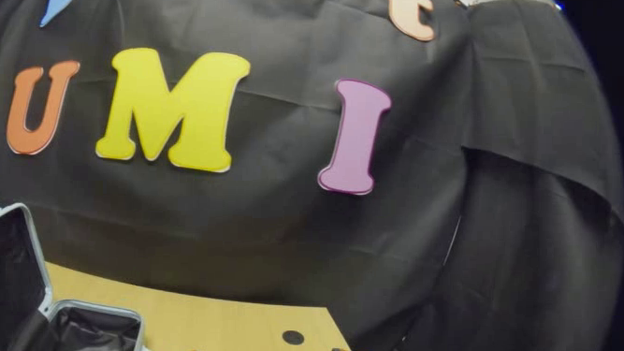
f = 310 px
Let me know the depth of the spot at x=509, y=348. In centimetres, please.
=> 64.5
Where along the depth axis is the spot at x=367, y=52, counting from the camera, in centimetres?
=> 81.1
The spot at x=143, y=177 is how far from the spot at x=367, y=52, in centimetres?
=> 70.6
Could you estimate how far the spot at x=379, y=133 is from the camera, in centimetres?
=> 82.7
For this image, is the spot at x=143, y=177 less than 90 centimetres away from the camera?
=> yes
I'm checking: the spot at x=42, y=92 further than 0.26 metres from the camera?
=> yes
